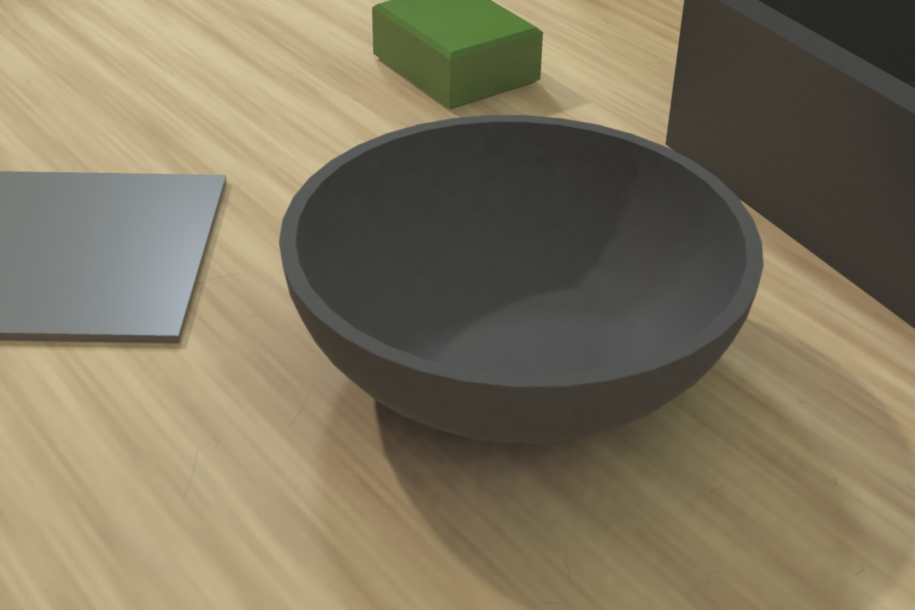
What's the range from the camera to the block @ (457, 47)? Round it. 33 centimeters.
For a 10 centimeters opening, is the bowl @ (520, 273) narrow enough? Yes.
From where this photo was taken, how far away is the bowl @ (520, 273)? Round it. 27 centimeters.
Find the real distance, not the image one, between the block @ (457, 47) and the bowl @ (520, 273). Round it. 8 centimeters.
